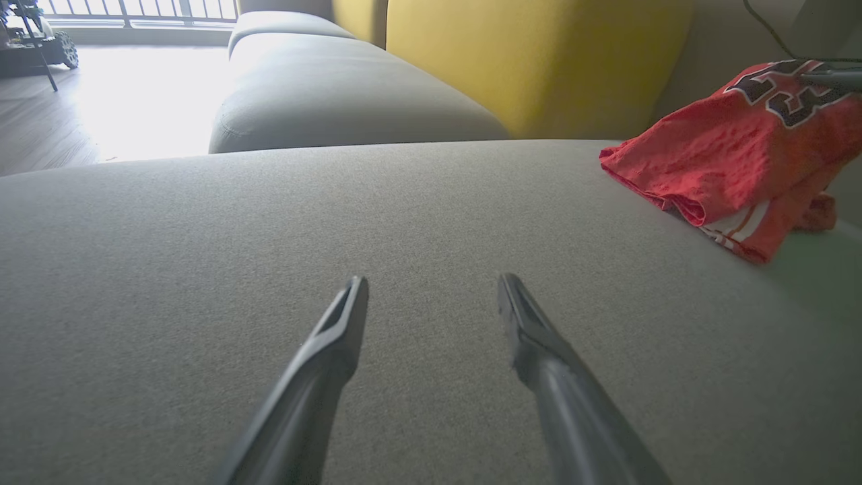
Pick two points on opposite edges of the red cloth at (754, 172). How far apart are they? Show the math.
Real size ≈ 15.5 cm
Opposite edges: (711, 95), (788, 231)
Size in pixels = √((788 − 711)² + (231 − 95)²) = 156 px
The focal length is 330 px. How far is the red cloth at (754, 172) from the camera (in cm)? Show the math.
Depth = focal length × real size / size in pixels = 330 × 15.5 / 156 = 32.8 cm
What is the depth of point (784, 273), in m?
0.278
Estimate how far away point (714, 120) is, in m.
0.342
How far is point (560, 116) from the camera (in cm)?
68.1
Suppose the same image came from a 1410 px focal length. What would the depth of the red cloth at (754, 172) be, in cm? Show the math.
Depth = focal length × real size / size in pixels = 1410 × 15.5 / 156 = 140.1 cm
